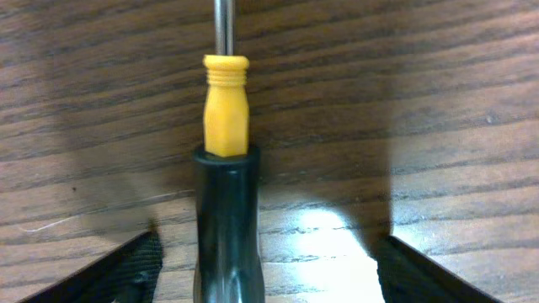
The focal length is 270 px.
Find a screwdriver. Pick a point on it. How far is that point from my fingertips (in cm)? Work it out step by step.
Where the fingertips would meet: at (268, 248), depth ≈ 9.5 cm
Screwdriver: at (229, 280), depth ≈ 7.8 cm
Forward = object depth − fingertip depth = 7.8 − 9.5 = -1.7 cm
Right of the fingertips ≈ -1.1 cm
Down from the fingertips ≈ 0.3 cm
Straight-line distance = √(forward² + right² + down²) = √((-1.7)² + (-1.1)² + 0.3²) = 2.0 cm
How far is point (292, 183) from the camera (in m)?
0.088
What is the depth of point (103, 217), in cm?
9.5
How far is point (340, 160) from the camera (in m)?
0.085
